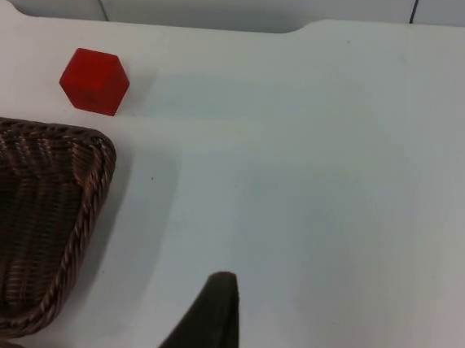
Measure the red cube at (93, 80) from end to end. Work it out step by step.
Actual size ≈ 7.1 cm
Endpoints: (62, 73), (127, 89)
Apparent size = √((127 - 62)² + (89 - 73)²) = 67 px
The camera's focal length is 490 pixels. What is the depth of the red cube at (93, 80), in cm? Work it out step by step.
Distance = focal length · actual size / apparent size = 490 · 7.1 / 67 = 51.9 cm
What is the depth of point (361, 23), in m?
0.62
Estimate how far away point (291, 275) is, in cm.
46.4
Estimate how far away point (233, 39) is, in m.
0.61
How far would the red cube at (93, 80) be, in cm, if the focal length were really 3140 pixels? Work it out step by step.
Distance = focal length · actual size / apparent size = 3140 · 7.1 / 67 = 332.7 cm
